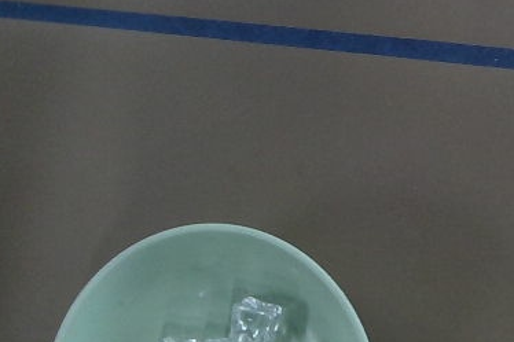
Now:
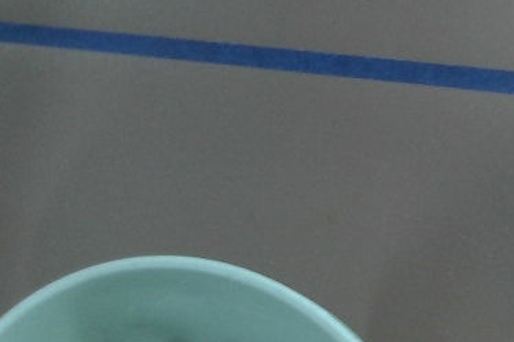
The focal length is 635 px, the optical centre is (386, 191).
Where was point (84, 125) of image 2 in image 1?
[91, 91]
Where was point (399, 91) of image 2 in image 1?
[361, 61]
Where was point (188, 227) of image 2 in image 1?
[178, 178]
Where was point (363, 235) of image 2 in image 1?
[328, 185]
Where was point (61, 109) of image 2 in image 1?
[71, 77]
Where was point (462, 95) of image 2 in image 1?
[416, 64]
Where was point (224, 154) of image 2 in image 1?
[210, 116]
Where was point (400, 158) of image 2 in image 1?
[361, 119]
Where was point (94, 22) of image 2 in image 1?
[101, 2]
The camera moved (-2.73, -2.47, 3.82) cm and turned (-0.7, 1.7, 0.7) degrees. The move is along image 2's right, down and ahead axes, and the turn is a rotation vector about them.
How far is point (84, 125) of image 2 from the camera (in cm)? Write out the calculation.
Same point in image 1: (91, 91)
Lens distortion: small
Corrected for the turn = (91, 91) rotated by (0.7, -1.7, -0.7) degrees = (66, 85)
Disparity in y = 85 − 125 = -40 px
Pixels from centre = 85 − 191 = -106 px
Depth = (focal length × move down − pixels from centre × move ahead) ÷ disparity = (635 × (-2.47) − (-106) × 3.82) ÷ (-40) = (-1568.45 − (-404.92)) ÷ (-40) = -1163.53 ÷ (-40) = 29.1 cm
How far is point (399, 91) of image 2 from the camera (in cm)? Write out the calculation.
Same point in image 1: (361, 61)
Lens distortion: small
Corrected for the turn = (361, 61) rotated by (0.7, -1.7, -0.7) degrees = (340, 53)
Disparity in x = 340 − 399 = -59 px
Pixels from centre = 340 − 386 = -46 px
Depth = (focal length × move right − pixels from centre × move ahead) ÷ disparity = (635 × (-2.73) − (-46) × 3.82) ÷ (-59) = (-1733.55 − (-175.72)) ÷ (-59) = -1557.83 ÷ (-59) = 26.4 cm
